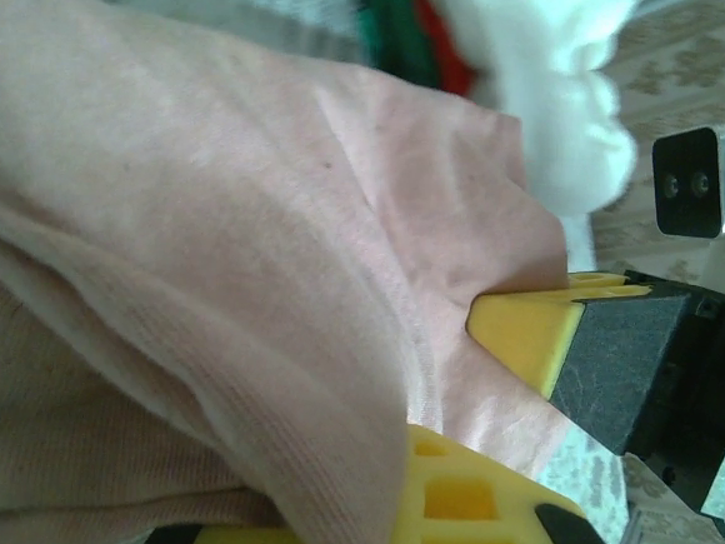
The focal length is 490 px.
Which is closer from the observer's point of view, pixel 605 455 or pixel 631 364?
pixel 631 364

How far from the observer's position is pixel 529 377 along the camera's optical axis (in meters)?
0.168

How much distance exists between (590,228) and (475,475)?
0.712 meters

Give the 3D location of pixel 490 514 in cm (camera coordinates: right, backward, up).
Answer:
(1.7, -6.4, -3.2)

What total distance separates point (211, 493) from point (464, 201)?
0.139 m

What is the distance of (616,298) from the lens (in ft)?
0.534

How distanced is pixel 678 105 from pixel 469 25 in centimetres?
54.3

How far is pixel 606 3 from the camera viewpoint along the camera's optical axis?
0.399 meters

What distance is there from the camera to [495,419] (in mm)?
181

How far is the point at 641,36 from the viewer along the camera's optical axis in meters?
0.687

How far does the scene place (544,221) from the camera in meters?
0.187

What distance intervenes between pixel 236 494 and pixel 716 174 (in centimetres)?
19.6

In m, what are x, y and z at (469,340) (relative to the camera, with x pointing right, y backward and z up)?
(0.040, -0.184, -0.026)

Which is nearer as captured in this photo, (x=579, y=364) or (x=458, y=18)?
(x=579, y=364)

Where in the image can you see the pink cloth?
[233,248]

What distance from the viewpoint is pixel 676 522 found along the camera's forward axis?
0.687 metres

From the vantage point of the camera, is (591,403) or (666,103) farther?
(666,103)

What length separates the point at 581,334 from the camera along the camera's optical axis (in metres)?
0.162
